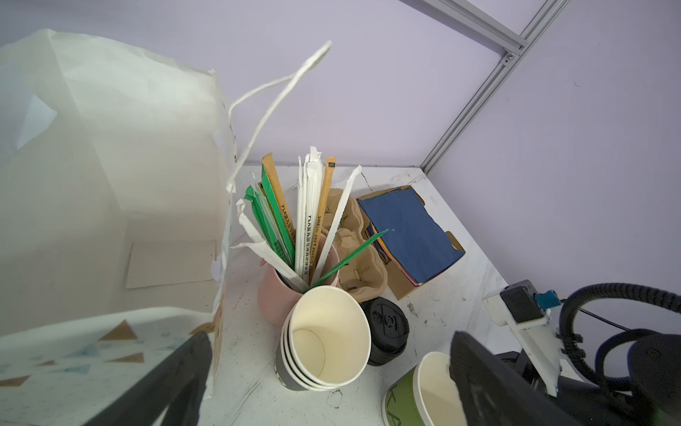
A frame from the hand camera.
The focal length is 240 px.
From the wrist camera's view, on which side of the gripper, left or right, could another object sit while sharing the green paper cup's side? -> right
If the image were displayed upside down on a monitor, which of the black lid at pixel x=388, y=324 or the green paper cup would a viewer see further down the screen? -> the black lid
